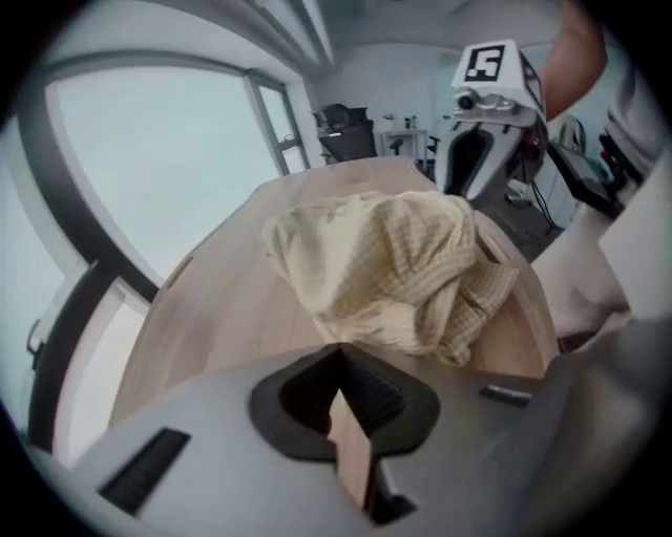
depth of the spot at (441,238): 10.6 cm
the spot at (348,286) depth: 11.9 cm
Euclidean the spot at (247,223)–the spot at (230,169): 89.5 cm
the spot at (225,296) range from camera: 22.8 cm
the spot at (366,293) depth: 12.0 cm
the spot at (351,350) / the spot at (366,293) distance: 4.5 cm
